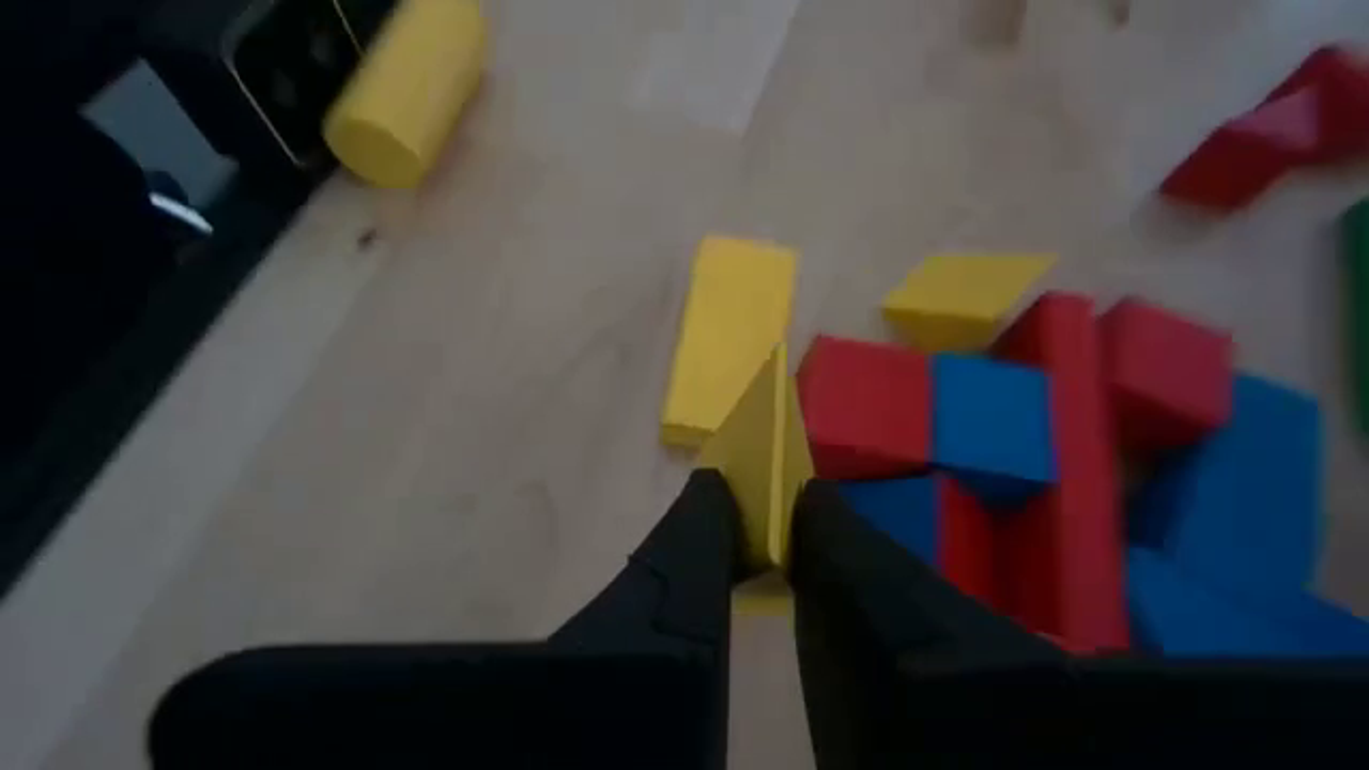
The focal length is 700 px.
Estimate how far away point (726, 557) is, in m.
0.077
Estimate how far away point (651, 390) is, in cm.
19.7
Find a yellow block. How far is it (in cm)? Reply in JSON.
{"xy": [734, 324], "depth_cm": 18.9}
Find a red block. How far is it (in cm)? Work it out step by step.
Location: (863, 377)
Endpoints: (864, 343), (864, 478)
Apparent span = 478 - 343 = 135 px
Real span ≈ 3.3 cm
Depth = focal length × real span / apparent span = 700 × 3.3 / 135 = 17.1 cm
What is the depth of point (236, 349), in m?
0.192
